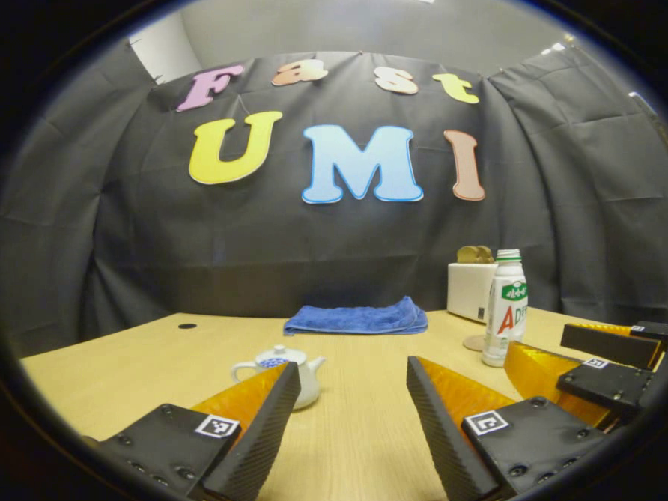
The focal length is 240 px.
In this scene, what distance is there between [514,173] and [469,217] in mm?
324

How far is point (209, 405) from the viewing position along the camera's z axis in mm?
78

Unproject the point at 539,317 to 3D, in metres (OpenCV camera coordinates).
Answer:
(0.579, 0.208, 0.463)

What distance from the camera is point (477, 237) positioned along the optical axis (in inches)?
28.09

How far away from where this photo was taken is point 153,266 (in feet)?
2.318

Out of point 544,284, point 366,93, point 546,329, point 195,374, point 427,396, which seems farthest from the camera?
point 366,93

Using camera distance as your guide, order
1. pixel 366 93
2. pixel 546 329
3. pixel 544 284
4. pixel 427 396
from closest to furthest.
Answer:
pixel 427 396 < pixel 546 329 < pixel 544 284 < pixel 366 93

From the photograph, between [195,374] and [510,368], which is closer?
[510,368]

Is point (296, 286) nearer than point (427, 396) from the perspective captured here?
No

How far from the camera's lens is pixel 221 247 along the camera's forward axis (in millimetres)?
711

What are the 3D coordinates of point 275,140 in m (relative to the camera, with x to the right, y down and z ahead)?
(-0.209, -0.437, 0.738)

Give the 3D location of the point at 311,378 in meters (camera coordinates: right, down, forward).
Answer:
(-0.030, 0.180, 0.258)

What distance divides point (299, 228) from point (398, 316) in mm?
402

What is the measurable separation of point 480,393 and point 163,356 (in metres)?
0.530

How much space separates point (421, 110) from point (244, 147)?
688 millimetres

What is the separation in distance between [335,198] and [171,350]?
0.644m

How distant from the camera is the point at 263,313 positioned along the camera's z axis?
723mm

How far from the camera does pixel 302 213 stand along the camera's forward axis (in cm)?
71.5

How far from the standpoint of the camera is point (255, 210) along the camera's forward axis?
718 millimetres

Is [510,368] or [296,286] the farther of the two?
[296,286]

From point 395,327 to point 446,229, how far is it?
404 mm

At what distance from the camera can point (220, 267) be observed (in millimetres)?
709

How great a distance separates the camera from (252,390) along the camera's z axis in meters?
0.099
